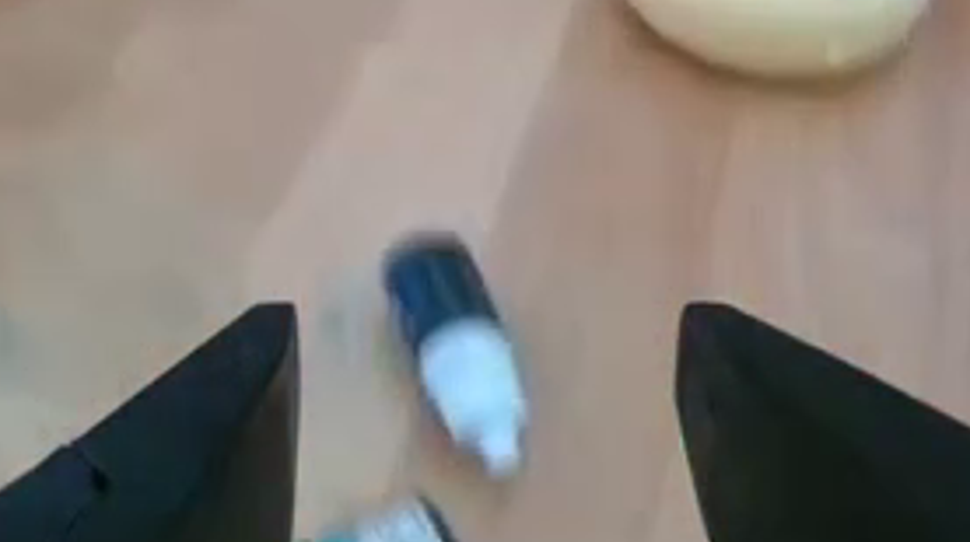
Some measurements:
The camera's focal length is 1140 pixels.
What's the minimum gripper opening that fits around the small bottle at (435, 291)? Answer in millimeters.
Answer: 18mm
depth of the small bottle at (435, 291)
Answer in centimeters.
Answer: 23cm
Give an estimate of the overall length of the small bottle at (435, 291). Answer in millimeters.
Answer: 51mm
